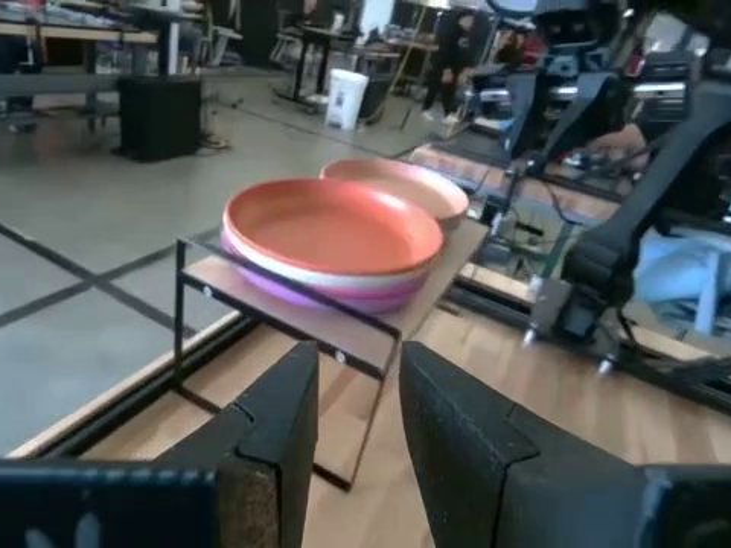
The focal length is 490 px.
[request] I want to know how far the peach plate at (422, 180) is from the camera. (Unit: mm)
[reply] 673 millimeters
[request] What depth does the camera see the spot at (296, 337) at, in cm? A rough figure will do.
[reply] 39 centimeters
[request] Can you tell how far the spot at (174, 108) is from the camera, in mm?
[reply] 3566 millimeters
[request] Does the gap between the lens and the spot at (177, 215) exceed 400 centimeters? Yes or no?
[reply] No
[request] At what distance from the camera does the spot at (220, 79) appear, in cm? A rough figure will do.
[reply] 517 centimeters
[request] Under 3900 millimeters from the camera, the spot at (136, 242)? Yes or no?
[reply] Yes
